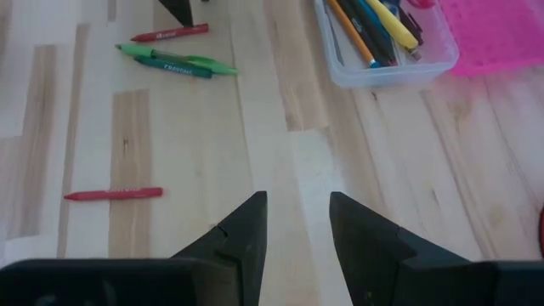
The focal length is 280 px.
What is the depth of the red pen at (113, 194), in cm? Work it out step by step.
Physical size ≈ 9.1 cm
Opposite edges: (64, 197), (162, 192)
Apparent size = √((162 - 64)² + (197 - 192)²) = 98 px
Distance from the camera = focal length · physical size / apparent size = 280 · 9.1 / 98 = 26.0 cm
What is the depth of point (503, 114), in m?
0.30
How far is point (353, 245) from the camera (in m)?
0.08
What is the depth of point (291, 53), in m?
0.32
